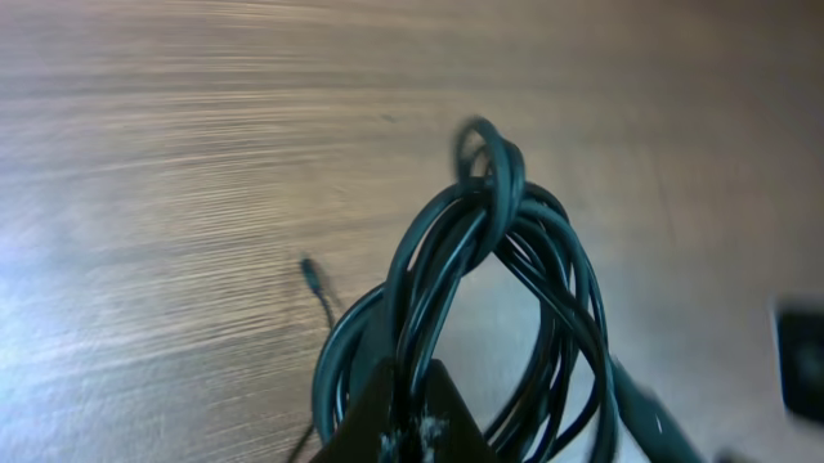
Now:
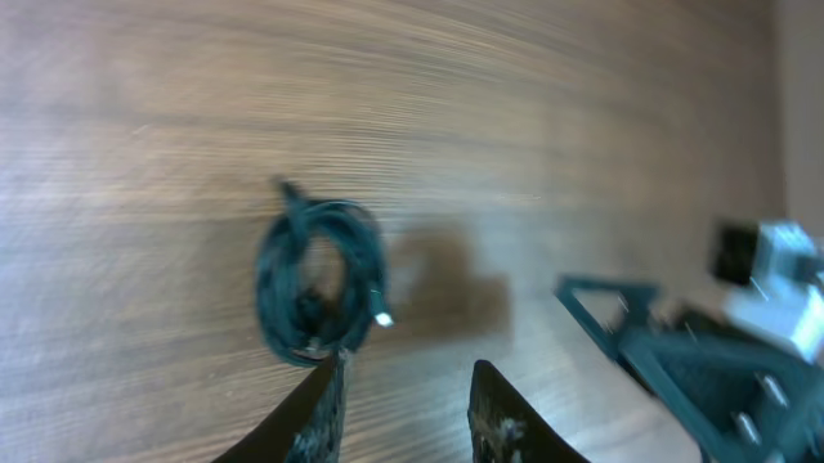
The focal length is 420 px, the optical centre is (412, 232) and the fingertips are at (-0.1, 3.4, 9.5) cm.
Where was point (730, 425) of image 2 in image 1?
out of view
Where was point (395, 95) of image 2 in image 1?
[368, 181]
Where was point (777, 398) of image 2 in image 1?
out of view
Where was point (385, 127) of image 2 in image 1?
[364, 219]
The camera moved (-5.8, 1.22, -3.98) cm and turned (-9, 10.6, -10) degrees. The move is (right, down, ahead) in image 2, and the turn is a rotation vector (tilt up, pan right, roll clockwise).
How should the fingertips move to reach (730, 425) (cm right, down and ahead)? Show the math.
Same point in image 1: out of view, so can't triangulate
Depth by eye: about 19.5 cm
Right of the camera: about 15.0 cm
Down from the camera: about 9.1 cm
From the fingertips = (right, down, depth) - fingertips = (15.0, 9.1, 19.5) - (-0.1, 3.4, 9.5) = (15.1, 5.7, 10.0) cm
Between the fingers? no
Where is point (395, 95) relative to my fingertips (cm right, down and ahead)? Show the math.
Same point in image 1: (368, 181)
Lens distortion: small
Without the rotation = (368, 181) rotated by (9, -10.6, 10) degrees = (301, 95)
Shift in x = 301 - 395 = -94 px
Pixels from centre = 301 - 412 = -111 px
Depth = (focal length * move right - pixels from centre * move ahead) / shift = (420 * (-5.8) - (-111) * (-3.98)) / (-94) = (-2436 - 441.78) / (-94) = -2877.78 / (-94) = 30.6 cm
Right of the camera = (x - centre x) * depth / focal length = (395 - 412) * 30.6 / 420 = -1.2 cm
Down from the camera = (y - centre y) * depth / focal length = (95 - 232) * 30.6 / 420 = -10.0 cm
From the fingertips = (right, down, depth) - fingertips = (-1.2, -10.0, 30.6) - (-0.1, 3.4, 9.5) = (-1.1, -13.4, 21.1) cm
Between the fingers? no
